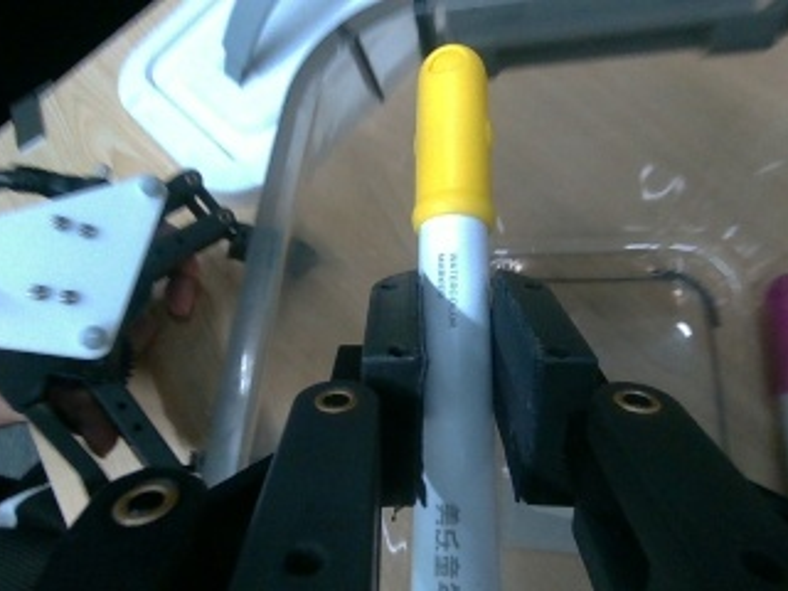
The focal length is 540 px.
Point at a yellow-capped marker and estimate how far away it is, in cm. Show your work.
Position in the image: (451, 134)
Opposite edges: (417, 136), (491, 136)
Size in the image = 491 - 417 = 74 px
Real size ≈ 1.8 cm
Distance from the camera = focal length * real size / size in the image = 540 * 1.8 / 74 = 13.1 cm
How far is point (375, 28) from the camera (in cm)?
15.1
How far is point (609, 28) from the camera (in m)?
0.14
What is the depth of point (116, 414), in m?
0.20
